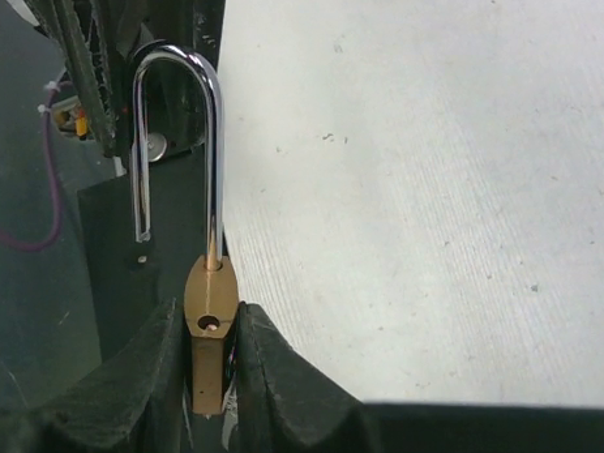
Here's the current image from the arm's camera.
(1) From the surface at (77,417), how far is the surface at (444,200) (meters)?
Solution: 0.427 m
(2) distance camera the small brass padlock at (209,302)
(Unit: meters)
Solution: 0.127 m
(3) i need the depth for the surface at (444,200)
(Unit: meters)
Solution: 0.470 m
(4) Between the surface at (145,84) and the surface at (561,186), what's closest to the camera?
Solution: the surface at (145,84)
